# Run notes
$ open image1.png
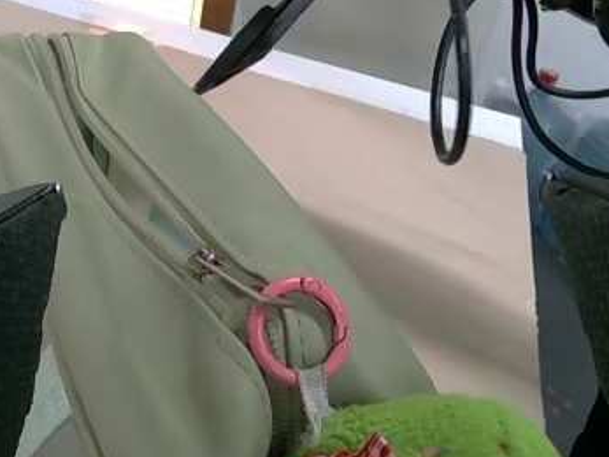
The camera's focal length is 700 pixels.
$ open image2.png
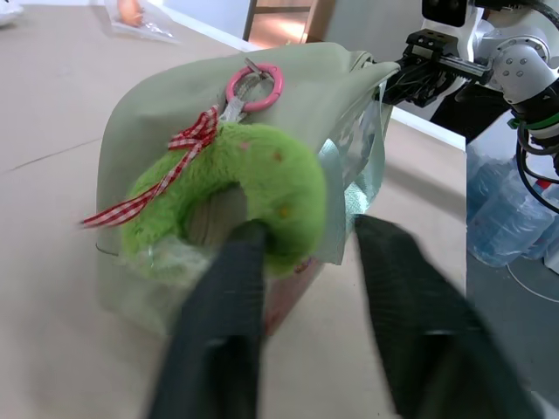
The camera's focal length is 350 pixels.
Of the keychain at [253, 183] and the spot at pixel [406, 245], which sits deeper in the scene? keychain at [253, 183]
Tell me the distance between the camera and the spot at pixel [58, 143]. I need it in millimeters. 323
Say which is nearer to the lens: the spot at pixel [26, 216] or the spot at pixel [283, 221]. spot at pixel [283, 221]
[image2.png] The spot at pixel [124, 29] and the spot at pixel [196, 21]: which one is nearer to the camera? spot at pixel [124, 29]
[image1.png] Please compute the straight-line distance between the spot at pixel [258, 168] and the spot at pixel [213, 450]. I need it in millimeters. 95
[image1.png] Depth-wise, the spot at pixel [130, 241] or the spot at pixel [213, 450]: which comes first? spot at pixel [213, 450]
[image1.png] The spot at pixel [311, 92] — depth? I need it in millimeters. 701
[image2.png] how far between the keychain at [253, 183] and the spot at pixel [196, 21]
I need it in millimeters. 863
